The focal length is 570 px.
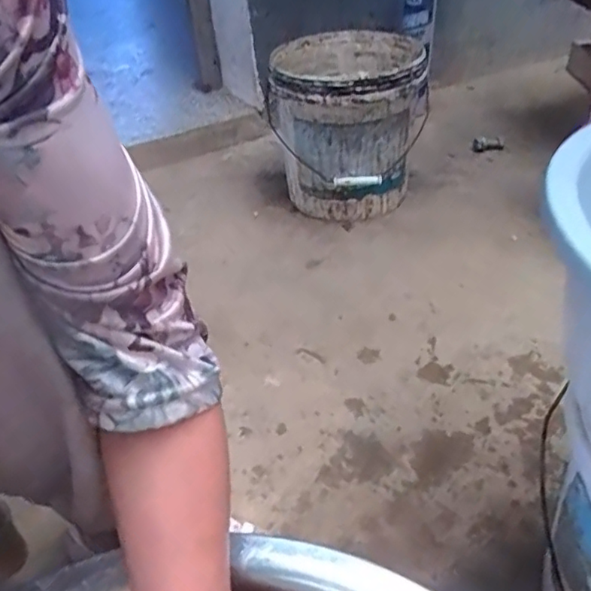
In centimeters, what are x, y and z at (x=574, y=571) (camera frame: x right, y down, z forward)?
(20.2, 20.0, 41.4)

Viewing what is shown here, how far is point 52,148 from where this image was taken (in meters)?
0.23

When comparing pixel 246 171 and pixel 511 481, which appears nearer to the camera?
pixel 511 481

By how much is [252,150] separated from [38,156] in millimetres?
1053

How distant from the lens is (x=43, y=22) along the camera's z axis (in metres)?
0.21

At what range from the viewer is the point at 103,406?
0.954 ft

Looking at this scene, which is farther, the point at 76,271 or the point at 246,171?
the point at 246,171

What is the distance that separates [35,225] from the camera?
0.24 meters

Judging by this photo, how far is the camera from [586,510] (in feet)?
1.24

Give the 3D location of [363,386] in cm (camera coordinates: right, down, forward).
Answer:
(8.2, 10.9, 68.7)

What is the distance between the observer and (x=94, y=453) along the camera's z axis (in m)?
0.34

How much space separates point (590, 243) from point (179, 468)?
23.3cm

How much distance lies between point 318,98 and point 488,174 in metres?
0.42

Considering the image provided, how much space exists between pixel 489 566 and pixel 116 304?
43.5cm

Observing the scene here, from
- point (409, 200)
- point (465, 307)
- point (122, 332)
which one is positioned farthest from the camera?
point (409, 200)

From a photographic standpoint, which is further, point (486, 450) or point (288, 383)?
point (288, 383)

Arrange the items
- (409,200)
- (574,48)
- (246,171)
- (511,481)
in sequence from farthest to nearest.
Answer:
(574,48), (246,171), (409,200), (511,481)

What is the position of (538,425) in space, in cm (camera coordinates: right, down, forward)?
(26.7, 14.3, 62.8)

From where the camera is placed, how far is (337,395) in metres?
0.68

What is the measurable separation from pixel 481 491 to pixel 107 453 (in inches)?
16.70

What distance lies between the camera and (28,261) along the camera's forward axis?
0.25 meters

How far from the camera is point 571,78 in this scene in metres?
1.50

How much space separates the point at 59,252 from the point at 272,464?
420 mm
